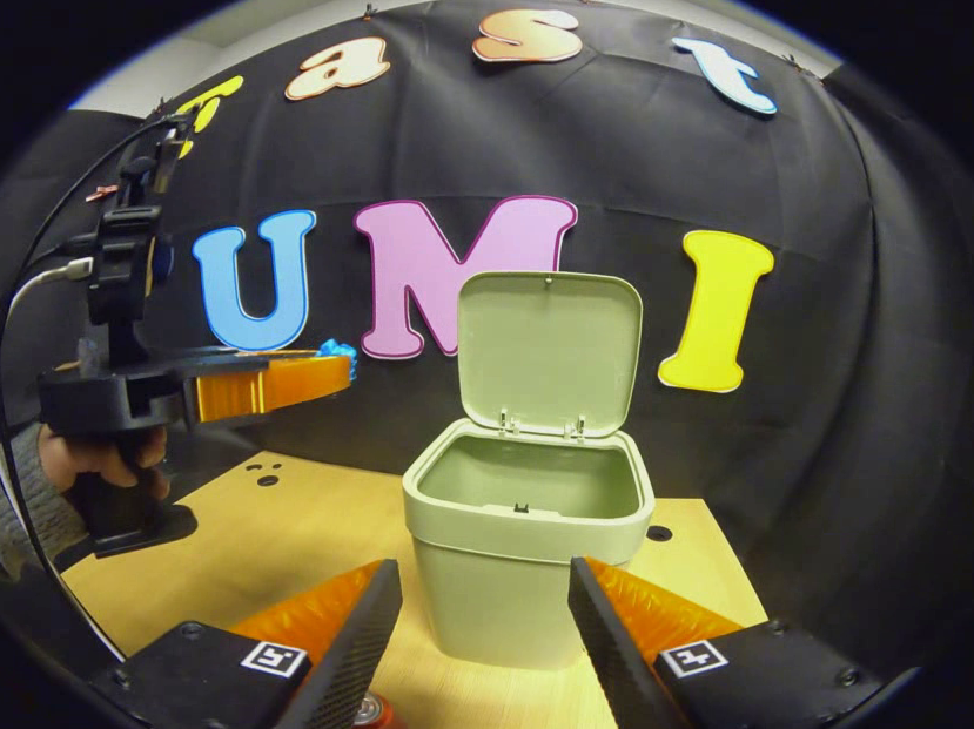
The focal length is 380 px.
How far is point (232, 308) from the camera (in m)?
0.593
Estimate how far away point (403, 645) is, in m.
0.370
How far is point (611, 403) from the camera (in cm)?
37.3
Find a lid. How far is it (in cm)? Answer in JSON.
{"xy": [548, 322], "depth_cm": 35.6}
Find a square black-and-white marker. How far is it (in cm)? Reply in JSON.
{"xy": [694, 660], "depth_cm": 5.8}
